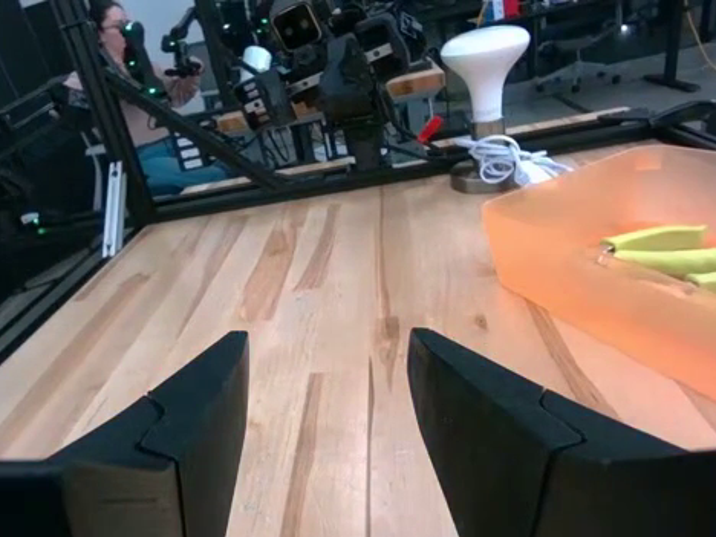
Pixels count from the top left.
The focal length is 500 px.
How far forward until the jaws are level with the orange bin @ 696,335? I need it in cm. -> 13 cm more.
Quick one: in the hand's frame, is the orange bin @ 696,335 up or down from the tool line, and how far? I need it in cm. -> You'd move 7 cm down.
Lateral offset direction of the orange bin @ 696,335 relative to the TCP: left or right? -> It's right for the orange bin @ 696,335.
